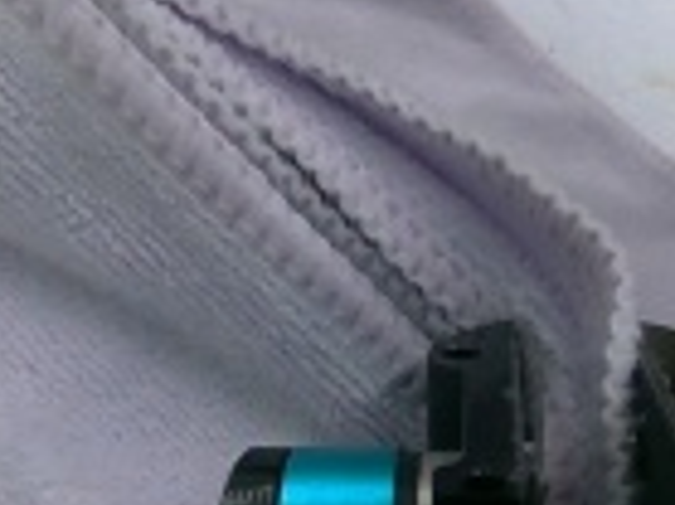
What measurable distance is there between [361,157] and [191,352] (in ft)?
0.125

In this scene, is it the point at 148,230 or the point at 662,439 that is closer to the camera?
the point at 662,439

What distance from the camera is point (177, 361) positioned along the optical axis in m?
0.143

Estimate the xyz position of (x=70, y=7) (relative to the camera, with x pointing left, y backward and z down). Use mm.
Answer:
(30, -129, -28)

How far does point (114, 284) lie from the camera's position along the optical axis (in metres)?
0.142

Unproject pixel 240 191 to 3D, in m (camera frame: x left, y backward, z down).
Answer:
(0.010, -0.117, -0.006)

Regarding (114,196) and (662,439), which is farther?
(114,196)

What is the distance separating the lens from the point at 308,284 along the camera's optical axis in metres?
0.117

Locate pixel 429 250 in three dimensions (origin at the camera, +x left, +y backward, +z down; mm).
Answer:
(-10, -115, 0)

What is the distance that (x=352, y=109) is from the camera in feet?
0.415

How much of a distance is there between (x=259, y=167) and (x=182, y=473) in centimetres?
4.1

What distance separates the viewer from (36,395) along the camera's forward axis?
14.1cm

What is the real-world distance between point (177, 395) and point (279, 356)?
20 millimetres

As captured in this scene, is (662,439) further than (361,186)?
No

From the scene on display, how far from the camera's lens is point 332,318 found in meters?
0.118

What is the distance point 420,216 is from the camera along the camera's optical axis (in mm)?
118

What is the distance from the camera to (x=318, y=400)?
0.128 meters

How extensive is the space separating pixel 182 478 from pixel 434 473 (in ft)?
0.202

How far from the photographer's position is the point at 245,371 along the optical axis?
0.135 metres

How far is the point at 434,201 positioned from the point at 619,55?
169mm

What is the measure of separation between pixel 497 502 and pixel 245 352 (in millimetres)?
62
